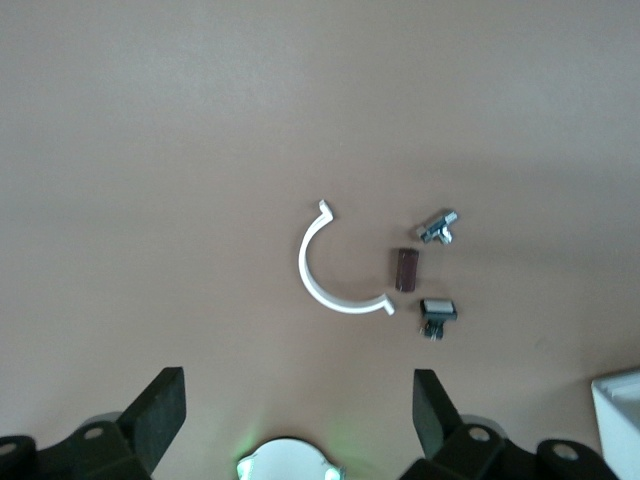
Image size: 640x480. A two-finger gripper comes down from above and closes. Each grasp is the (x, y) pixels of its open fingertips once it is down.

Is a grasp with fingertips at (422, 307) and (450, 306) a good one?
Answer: No

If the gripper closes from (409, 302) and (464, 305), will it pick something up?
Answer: Yes

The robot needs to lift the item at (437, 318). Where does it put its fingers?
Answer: [[436, 293], [436, 342]]

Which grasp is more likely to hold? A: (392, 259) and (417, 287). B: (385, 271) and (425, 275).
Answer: B

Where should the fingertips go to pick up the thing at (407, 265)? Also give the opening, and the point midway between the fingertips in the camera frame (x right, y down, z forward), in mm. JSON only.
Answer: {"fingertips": [[389, 267], [421, 268]], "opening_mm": 47, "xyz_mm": [123, 36, 580]}

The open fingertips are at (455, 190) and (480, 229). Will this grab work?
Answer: No

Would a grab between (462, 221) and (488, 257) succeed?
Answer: No

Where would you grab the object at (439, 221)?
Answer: [[429, 213], [452, 244]]

